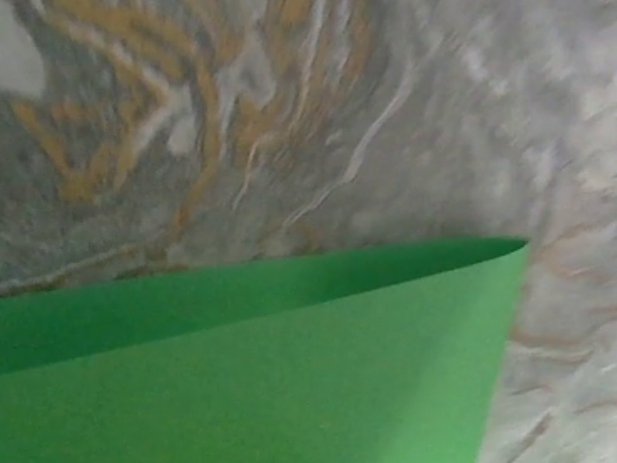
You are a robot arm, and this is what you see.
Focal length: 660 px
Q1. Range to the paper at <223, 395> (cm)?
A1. Around 8.6 centimeters

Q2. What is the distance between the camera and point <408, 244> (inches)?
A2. Around 4.3 inches

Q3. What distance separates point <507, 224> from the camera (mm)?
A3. Around 125 millimeters

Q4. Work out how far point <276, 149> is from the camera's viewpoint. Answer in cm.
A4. Around 8.9 centimeters

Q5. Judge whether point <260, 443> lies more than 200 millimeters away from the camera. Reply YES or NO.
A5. NO

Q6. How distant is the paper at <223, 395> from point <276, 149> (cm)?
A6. Around 3.3 centimeters

